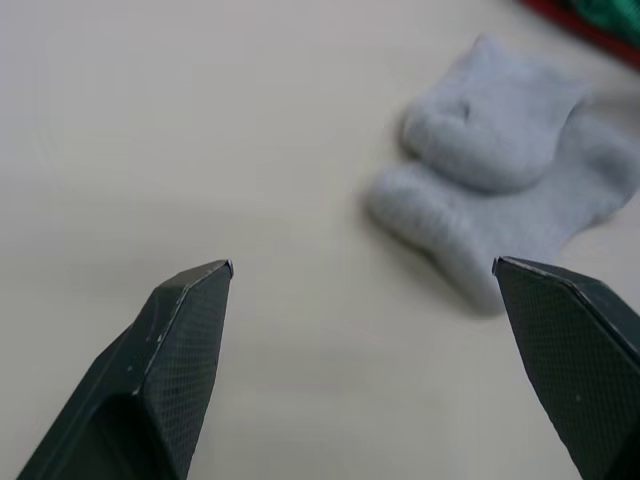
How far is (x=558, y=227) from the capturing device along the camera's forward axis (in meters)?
0.170

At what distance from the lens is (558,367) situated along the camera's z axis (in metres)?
0.073

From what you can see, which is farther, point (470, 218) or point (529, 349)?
point (470, 218)

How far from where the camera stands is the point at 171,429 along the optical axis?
6.2cm

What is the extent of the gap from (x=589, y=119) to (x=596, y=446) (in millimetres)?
217

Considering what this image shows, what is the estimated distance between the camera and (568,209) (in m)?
0.178

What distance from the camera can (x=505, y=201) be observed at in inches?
6.74

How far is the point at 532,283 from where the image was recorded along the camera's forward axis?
3.27 inches

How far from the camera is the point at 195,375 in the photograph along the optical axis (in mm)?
72

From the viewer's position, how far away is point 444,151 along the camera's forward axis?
6.91 inches

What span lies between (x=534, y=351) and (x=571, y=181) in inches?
5.58

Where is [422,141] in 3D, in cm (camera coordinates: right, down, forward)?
(4.6, -4.4, 17.7)

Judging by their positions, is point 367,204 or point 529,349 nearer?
point 529,349

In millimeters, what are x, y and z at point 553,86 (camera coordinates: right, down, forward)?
(142, -92, 235)

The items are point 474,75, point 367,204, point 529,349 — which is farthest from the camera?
point 474,75

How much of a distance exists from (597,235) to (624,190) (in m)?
0.039

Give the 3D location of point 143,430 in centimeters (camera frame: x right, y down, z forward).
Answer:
(-2.6, 2.9, 5.8)

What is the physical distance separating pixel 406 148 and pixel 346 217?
0.050 meters

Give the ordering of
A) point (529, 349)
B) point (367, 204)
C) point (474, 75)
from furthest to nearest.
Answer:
point (474, 75) > point (367, 204) > point (529, 349)

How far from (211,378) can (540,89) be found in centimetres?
24.4

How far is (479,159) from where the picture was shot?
0.178 meters

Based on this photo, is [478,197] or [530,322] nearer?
[530,322]

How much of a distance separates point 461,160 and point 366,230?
61 mm
